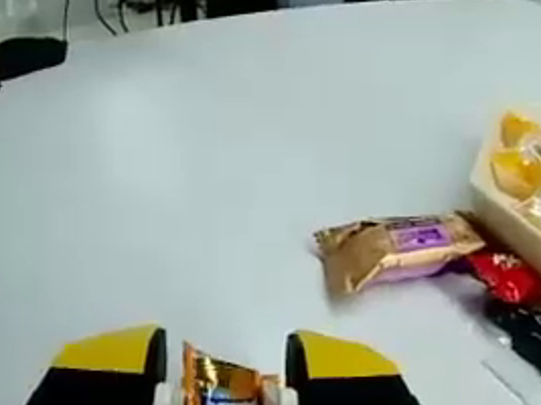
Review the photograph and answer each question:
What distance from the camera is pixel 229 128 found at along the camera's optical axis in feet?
0.968

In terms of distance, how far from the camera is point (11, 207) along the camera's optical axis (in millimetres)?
215

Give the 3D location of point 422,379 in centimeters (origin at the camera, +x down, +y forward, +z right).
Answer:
(6.8, 14.5, 5.8)

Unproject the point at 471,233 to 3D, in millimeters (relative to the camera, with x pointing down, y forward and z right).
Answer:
(17, 183, 93)

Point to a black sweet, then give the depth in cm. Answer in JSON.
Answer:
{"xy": [539, 337], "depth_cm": 14.4}

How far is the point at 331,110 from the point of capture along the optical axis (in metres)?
0.323

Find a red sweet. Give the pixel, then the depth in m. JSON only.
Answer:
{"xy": [505, 278], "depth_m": 0.158}

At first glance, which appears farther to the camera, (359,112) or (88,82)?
(88,82)

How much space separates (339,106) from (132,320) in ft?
0.764

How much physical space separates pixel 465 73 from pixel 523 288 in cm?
31.4

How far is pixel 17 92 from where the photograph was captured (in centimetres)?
35.4

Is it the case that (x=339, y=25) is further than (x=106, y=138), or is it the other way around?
(x=339, y=25)

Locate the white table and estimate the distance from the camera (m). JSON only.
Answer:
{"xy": [215, 138], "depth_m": 0.284}

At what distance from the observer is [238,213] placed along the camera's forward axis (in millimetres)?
221

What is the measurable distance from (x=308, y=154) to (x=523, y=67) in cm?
34.5

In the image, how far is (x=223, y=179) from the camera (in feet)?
0.810

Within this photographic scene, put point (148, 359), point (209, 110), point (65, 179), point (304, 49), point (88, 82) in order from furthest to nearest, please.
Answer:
1. point (304, 49)
2. point (88, 82)
3. point (209, 110)
4. point (65, 179)
5. point (148, 359)

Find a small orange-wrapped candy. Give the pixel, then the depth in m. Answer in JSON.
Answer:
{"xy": [225, 395], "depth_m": 0.118}

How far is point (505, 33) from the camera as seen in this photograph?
0.562 m

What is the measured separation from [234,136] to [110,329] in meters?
0.165

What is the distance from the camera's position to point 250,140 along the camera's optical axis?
0.929 feet
